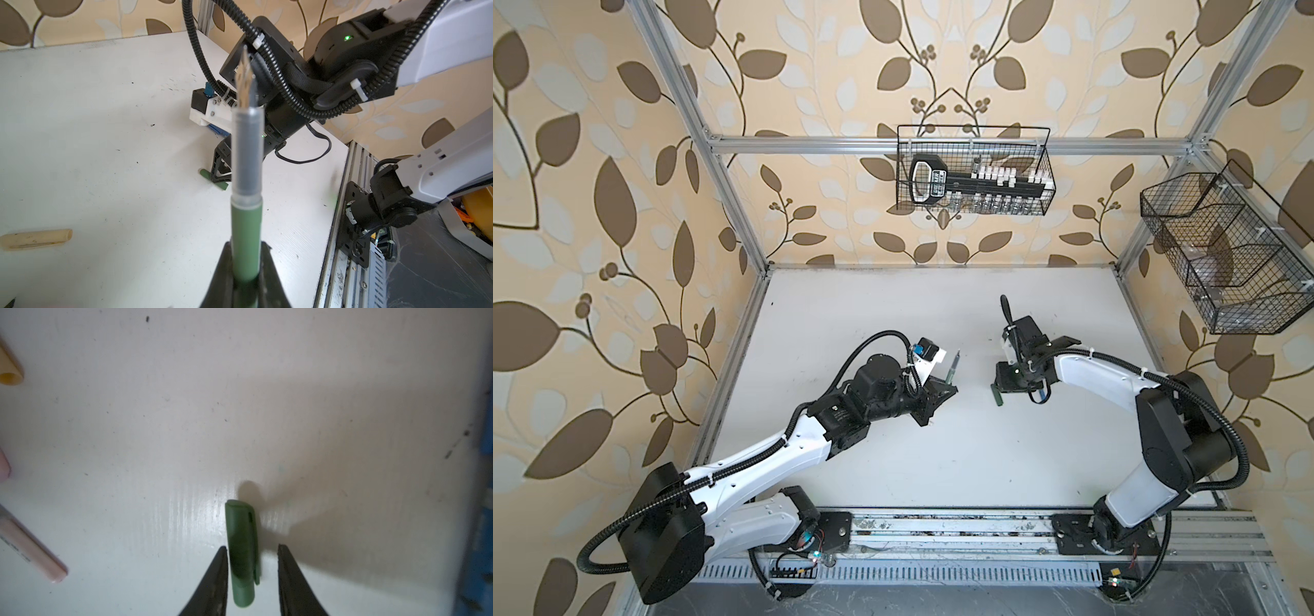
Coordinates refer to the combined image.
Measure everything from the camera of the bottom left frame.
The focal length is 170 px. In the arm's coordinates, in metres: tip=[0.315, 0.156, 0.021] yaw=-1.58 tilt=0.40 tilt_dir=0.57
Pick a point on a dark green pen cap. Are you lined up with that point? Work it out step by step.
Dark green pen cap: at (241, 548)
Going straight down, the gripper lands at: (252, 550)
Gap right in the image ≈ -0.006 m
Gap up in the image ≈ 0.001 m
Image right, in the arm's axes = (cos(yaw), sin(yaw)) = (cos(-1.58), sin(-1.58)) = (-0.009, -1.000)
Image up, in the arm's axes = (-sin(yaw), cos(yaw)) = (1.000, -0.009)
Move = gap right · image right + gap up · image up = -0.006 · (-0.009, -1.000) + 0.001 · (1.000, -0.009) = (0.001, 0.006) m
Target = tip + move = (0.315, 0.156) + (0.001, 0.006) = (0.316, 0.162) m
Length of the move = √(0.001² + 0.006²) = 0.006 m
Lined up (within 0.02 m)? 0.006 < 0.02, so yes
